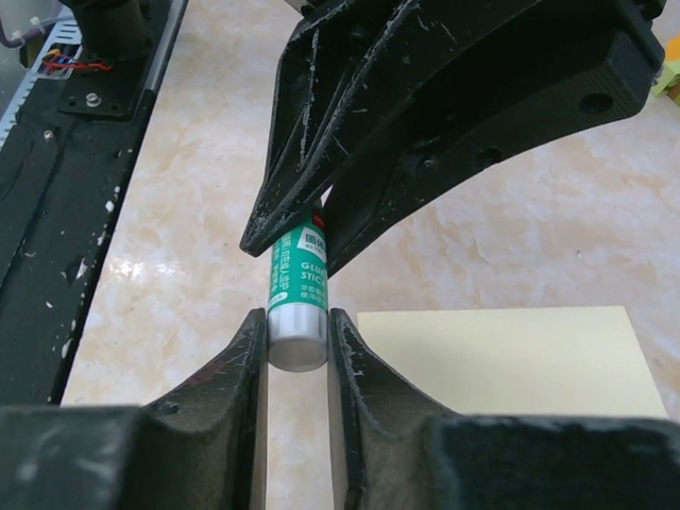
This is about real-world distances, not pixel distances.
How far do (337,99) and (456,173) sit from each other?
45mm

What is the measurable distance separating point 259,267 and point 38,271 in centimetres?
17.2

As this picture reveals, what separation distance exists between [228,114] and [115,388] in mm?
275

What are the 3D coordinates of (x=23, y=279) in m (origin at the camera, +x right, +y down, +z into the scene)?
(-0.244, 0.019, 0.338)

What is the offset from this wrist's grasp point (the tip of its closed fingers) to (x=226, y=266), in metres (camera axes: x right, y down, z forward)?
(-0.079, -0.013, 0.218)

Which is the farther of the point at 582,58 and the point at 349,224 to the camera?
the point at 349,224

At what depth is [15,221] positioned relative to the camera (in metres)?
0.358

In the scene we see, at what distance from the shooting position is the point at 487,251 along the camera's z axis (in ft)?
1.313

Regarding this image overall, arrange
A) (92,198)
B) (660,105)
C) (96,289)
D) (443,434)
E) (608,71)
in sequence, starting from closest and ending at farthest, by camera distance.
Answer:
1. (443,434)
2. (608,71)
3. (96,289)
4. (92,198)
5. (660,105)

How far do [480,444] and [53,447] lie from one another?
0.031 metres

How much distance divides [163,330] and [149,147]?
18.4 cm

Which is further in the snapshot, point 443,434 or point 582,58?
point 582,58

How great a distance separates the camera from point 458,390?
335mm

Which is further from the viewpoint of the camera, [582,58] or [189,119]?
[189,119]

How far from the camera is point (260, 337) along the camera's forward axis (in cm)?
11.8

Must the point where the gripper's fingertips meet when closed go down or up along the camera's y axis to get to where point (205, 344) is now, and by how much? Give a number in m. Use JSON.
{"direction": "down", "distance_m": 0.044}

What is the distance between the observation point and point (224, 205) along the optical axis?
39.5 cm

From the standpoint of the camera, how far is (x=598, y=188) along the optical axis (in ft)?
1.478

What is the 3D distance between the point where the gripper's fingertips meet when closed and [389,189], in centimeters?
5.2

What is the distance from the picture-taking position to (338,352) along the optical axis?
0.366 ft

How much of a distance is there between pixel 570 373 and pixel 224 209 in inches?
11.94

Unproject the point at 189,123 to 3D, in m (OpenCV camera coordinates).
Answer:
(-0.146, -0.127, 0.438)

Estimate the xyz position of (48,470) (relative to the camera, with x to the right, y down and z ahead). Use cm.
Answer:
(-2.0, 1.5, 3.0)

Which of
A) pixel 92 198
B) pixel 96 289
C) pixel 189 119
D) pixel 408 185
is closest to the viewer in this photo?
pixel 408 185

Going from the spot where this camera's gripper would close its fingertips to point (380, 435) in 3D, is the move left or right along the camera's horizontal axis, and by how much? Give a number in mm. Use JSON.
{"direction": "right", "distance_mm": 18}

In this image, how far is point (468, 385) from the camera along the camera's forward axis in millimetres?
337

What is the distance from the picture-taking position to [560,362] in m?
0.355
